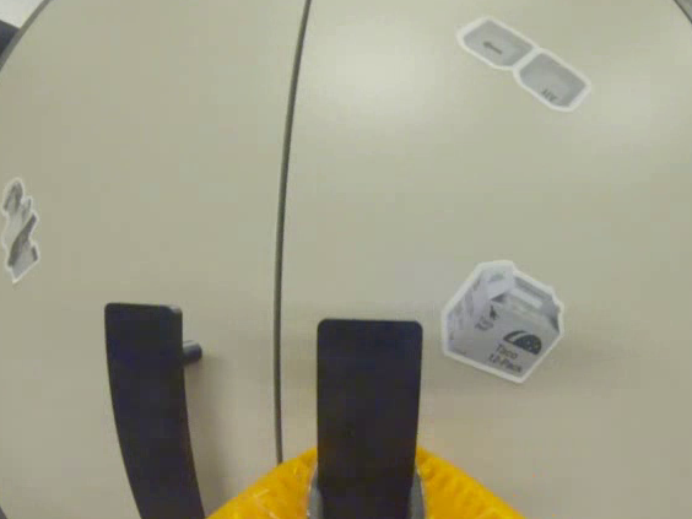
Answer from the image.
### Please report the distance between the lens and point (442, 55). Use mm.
148 millimeters

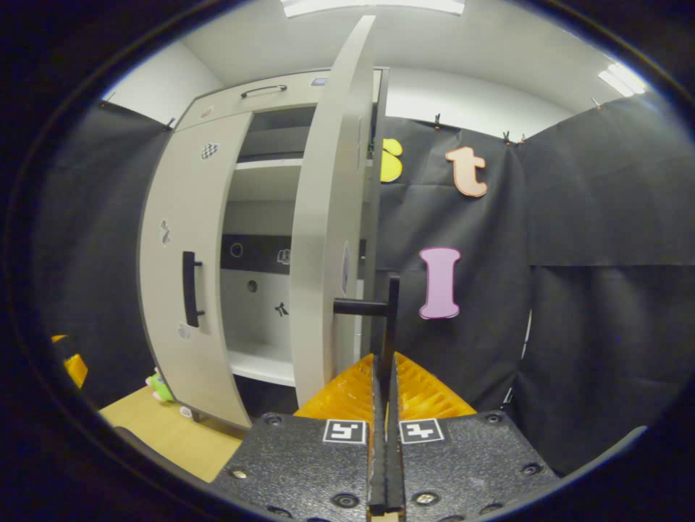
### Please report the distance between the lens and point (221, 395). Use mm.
374 millimeters

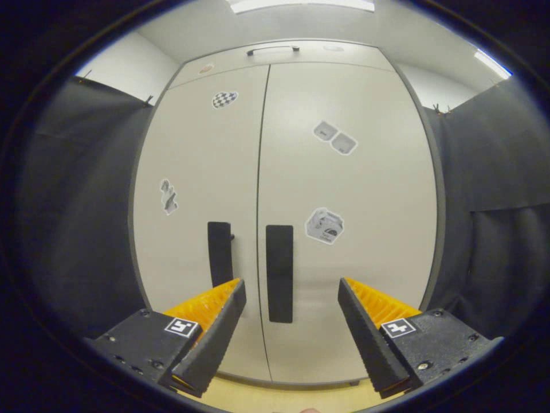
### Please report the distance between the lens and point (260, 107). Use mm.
244 millimeters

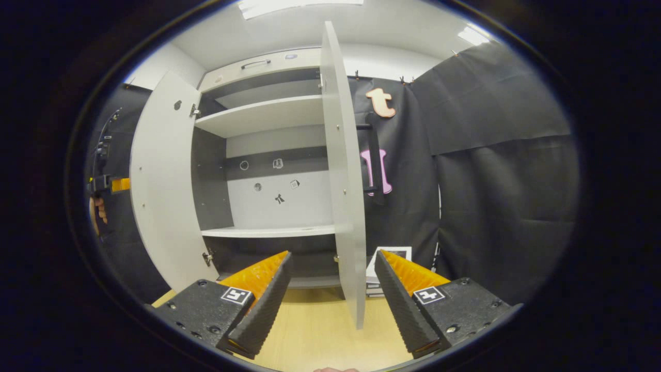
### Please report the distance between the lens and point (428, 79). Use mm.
757 millimeters

